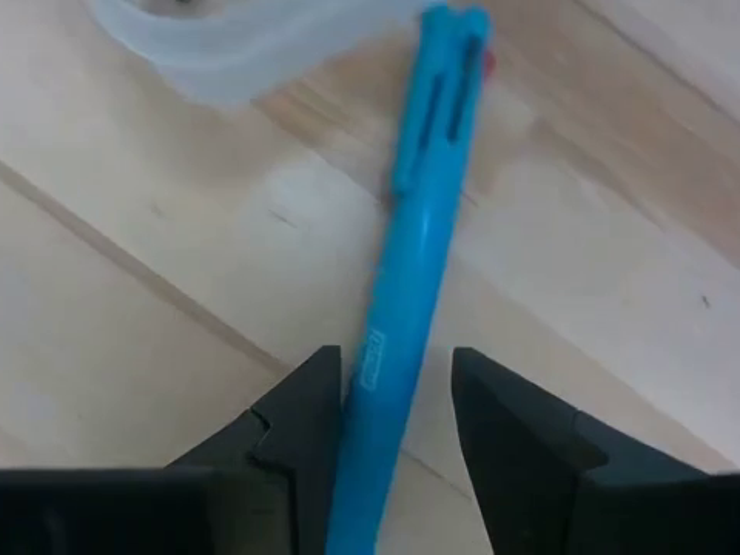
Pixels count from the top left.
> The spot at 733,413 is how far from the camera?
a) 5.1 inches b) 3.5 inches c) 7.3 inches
a
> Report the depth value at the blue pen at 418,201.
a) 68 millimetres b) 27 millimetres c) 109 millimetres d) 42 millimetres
c
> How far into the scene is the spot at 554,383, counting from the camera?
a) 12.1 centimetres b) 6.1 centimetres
a
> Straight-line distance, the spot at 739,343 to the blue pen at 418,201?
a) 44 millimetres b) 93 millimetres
b
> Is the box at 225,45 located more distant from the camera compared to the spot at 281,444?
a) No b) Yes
b
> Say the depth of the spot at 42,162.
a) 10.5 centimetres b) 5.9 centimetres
a
